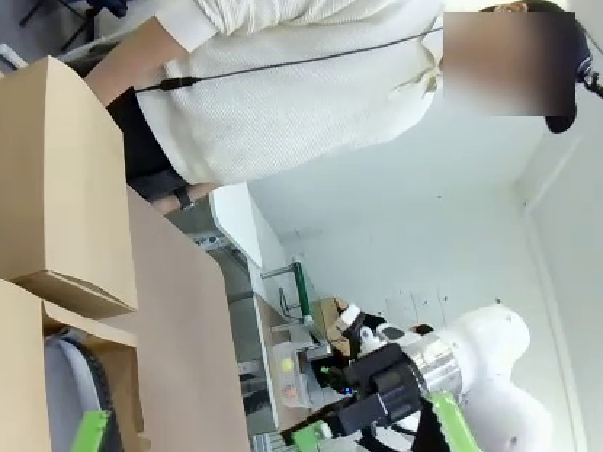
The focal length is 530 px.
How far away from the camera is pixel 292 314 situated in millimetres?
2779

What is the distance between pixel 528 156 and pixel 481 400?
350.7cm

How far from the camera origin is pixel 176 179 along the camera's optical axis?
986 mm

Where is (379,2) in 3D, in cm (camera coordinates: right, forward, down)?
(13.0, 78.7, -35.6)

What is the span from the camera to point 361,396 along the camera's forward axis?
57.2 cm

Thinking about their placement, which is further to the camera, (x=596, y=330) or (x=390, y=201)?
(x=390, y=201)

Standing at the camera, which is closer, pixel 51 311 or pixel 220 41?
pixel 51 311

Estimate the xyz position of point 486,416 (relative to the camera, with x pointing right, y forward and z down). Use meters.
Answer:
(0.246, 0.629, 0.240)

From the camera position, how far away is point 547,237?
367.3cm

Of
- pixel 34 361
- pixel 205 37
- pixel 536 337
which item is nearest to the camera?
pixel 34 361

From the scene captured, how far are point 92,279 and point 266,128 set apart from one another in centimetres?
49.7

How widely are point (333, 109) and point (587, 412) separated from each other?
3233mm

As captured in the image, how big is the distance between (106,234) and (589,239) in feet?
10.861

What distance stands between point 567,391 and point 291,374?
85.13 inches

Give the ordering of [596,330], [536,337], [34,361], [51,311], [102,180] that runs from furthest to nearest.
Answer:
[536,337] → [596,330] → [102,180] → [51,311] → [34,361]

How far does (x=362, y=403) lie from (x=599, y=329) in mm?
3105

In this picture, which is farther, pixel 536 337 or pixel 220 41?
pixel 536 337

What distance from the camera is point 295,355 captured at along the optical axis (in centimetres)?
268.2

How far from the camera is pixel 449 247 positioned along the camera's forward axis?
3923 mm

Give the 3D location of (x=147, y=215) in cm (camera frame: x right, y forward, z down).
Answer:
(-27.1, 90.6, -2.1)

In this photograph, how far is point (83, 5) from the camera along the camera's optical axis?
7.951ft

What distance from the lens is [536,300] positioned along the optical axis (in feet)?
12.006

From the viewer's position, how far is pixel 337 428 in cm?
54.1
